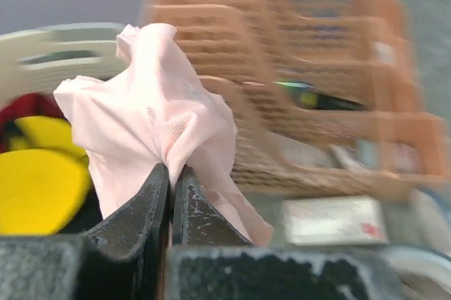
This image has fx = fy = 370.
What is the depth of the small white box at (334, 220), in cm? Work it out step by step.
Actual size ≈ 12.1 cm
Edge pixels: (283, 222), (383, 220)
Size in the image = √((383 − 283)² + (222 − 220)²) = 100 px
Depth = focal length × actual size ÷ size in the image = 370 × 12.1 ÷ 100 = 44.8 cm
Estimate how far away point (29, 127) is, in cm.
48.8
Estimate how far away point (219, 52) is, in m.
0.394
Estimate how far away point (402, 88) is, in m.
0.527
